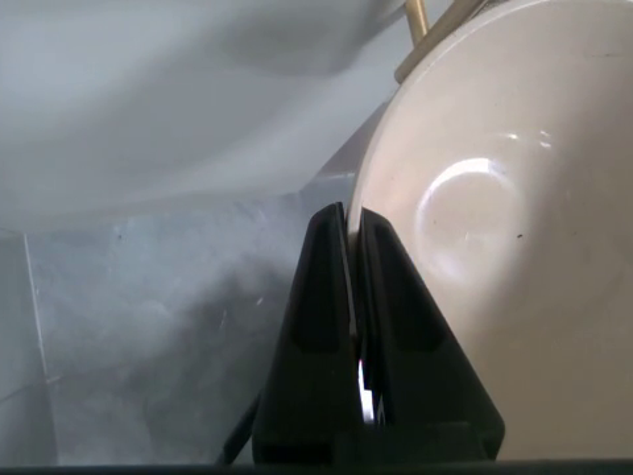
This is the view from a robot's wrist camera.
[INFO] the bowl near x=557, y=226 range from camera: 18 centimetres
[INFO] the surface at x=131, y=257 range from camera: 70 centimetres
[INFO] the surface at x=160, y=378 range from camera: 70 centimetres
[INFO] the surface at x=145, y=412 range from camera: 69 centimetres
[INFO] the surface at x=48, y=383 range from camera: 65 centimetres
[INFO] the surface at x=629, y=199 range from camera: 17 centimetres
